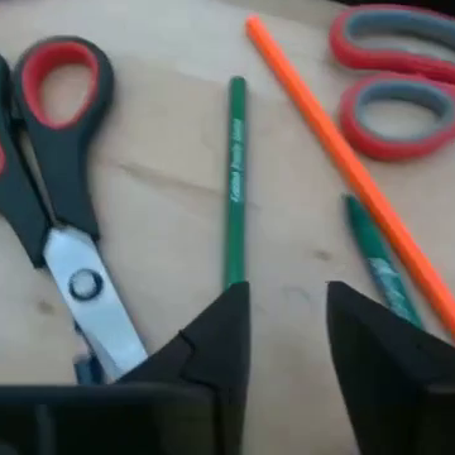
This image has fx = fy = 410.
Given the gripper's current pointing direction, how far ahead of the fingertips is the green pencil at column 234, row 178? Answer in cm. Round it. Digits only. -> 6
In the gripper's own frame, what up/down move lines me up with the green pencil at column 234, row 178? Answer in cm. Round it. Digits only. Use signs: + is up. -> 2
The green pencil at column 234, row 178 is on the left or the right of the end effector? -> left
